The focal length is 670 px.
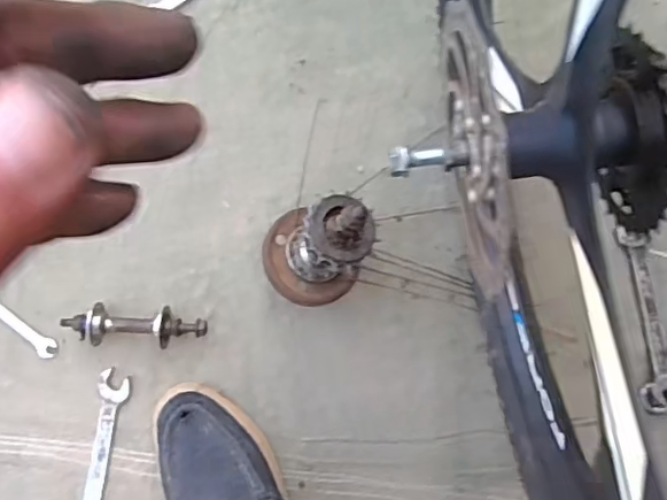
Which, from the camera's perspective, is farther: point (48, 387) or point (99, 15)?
point (48, 387)

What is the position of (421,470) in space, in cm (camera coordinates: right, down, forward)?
(7.8, 19.8, 64.3)

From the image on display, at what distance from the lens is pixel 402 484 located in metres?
0.65

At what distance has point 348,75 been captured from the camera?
633 mm

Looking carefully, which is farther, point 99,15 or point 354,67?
point 354,67

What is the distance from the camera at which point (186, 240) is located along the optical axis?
2.141 feet

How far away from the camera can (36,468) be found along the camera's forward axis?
677 millimetres

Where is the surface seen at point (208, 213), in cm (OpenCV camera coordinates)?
(-12.5, -3.7, 65.6)

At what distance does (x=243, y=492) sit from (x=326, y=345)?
0.485ft

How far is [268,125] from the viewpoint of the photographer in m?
0.64

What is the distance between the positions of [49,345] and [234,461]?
0.23 metres

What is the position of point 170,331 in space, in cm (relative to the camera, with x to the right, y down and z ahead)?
(-15.5, 7.6, 63.5)

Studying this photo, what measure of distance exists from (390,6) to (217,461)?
1.472ft

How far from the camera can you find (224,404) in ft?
2.11

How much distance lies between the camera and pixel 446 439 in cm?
64.4

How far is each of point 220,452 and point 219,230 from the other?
0.20 metres

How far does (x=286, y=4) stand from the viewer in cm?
63.1

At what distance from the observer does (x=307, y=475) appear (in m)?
0.66

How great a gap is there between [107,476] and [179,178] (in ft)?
0.98

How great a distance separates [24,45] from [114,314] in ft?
1.80

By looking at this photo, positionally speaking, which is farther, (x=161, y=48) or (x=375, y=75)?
(x=375, y=75)
